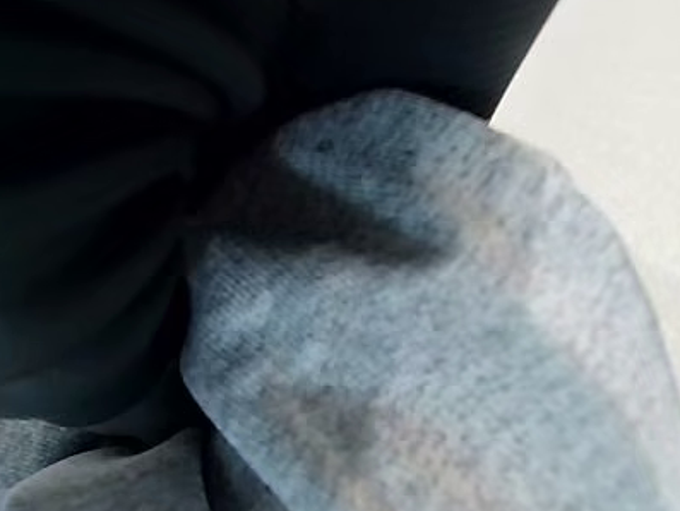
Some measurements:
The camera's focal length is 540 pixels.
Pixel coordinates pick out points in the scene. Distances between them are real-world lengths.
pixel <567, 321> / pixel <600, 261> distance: 0.9cm.
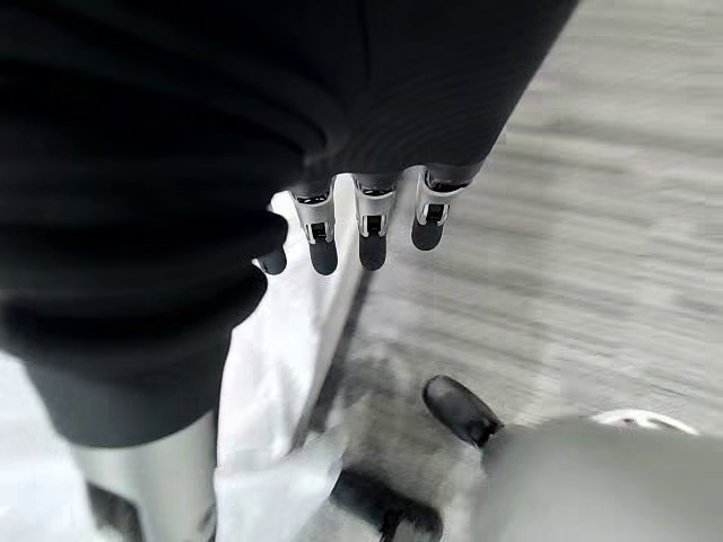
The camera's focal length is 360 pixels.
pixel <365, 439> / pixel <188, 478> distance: 60.5cm.
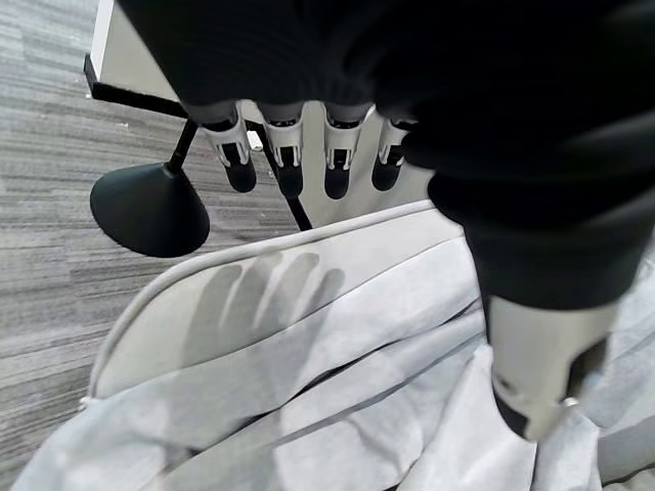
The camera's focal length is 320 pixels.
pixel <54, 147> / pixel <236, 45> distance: 96.3cm.
